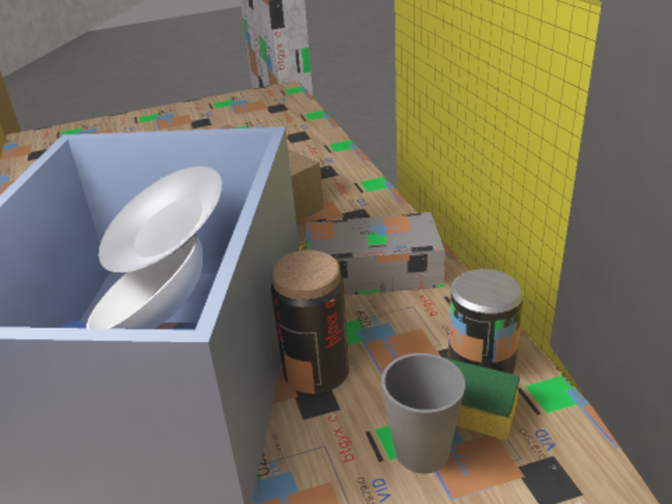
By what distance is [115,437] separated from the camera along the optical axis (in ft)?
1.83

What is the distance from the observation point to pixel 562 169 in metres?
1.11

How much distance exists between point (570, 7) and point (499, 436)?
0.66 meters

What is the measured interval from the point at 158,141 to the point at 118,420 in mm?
401

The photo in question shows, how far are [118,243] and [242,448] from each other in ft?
0.98

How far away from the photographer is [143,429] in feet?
1.79

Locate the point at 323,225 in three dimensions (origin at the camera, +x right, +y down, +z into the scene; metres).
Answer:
(-0.018, -0.037, 0.915)

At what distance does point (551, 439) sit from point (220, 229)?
0.49m

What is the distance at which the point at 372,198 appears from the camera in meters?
1.09

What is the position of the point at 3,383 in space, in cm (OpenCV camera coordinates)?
(-27.7, 10.9, 53.1)

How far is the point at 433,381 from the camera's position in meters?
0.65

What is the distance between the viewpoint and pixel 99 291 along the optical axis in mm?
918

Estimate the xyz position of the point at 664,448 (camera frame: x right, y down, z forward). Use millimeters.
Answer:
(221, 133, 458)

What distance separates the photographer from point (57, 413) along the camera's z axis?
546 mm

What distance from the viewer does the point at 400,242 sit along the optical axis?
868mm

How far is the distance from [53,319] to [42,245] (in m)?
0.10

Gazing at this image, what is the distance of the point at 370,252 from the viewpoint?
0.85 m
